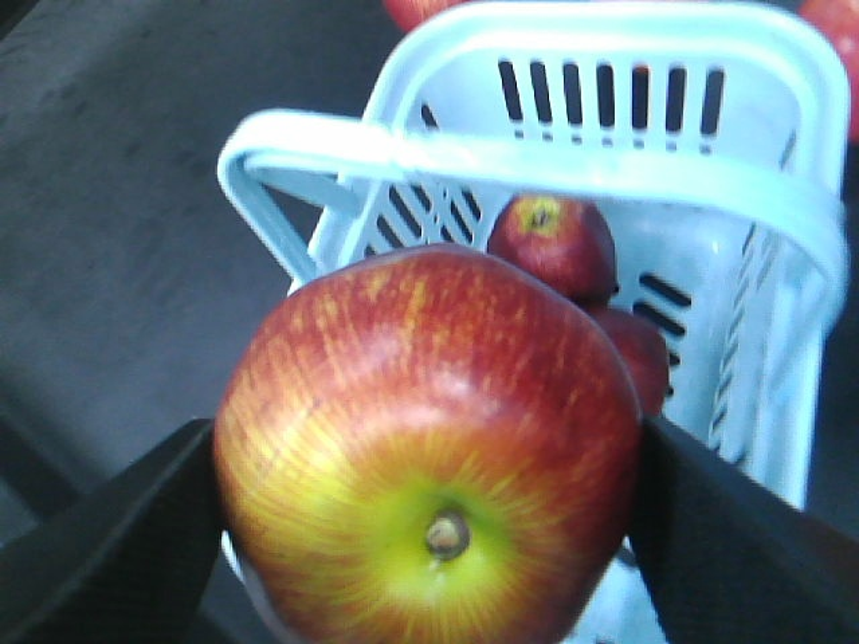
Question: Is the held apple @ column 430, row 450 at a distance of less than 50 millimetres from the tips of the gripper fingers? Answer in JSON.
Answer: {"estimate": true}

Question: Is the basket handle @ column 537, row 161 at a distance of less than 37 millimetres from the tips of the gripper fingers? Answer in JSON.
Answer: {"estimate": false}

